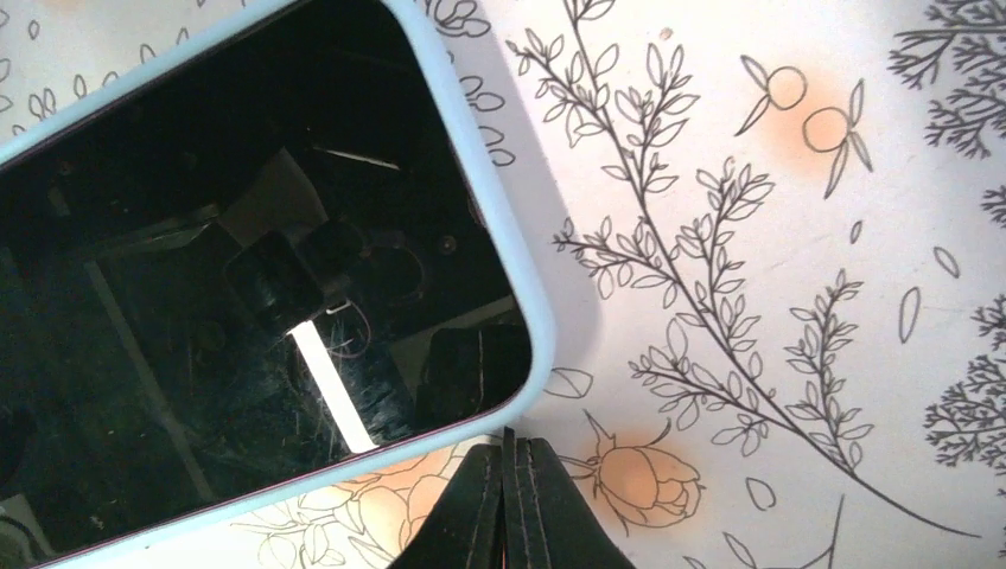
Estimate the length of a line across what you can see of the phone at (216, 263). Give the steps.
True size ≈ 8.2 cm
Edges: (150, 63), (294, 495)
Apparent size = sqrt((294 - 150)^2 + (495 - 63)^2) = 455 px
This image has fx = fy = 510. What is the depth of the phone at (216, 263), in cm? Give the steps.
Distance from the camera = focal length * true size / apparent size = 510 * 8.2 / 455 = 9.2 cm
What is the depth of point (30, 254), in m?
0.10
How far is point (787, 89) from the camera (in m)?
0.08
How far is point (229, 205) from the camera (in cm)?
8.8
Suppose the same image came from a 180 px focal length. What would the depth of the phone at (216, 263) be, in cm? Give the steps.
Distance from the camera = focal length * true size / apparent size = 180 * 8.2 / 455 = 3.2 cm
